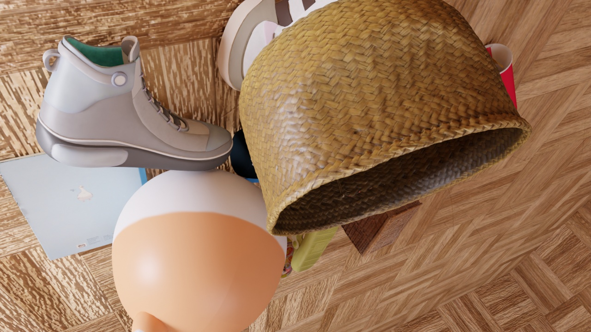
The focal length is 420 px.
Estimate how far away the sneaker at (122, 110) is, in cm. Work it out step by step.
Opposite edges: (35, 132), (229, 133)
True size parallel to the image plane: about 24.7 cm
Size in the image = sqrt((229 - 35)^2 + (133 - 132)^2) = 194 px
Distance = focal length * true size / size in the image = 420 * 24.7 / 194 = 53.5 cm
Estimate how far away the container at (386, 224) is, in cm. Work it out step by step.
Opposite edges: (343, 230), (421, 203)
True size parallel to the image plane: about 20.7 cm
Size in the image = sqrt((421 - 343)^2 + (230 - 203)^2) = 83 px
Distance = focal length * true size / size in the image = 420 * 20.7 / 83 = 104.7 cm
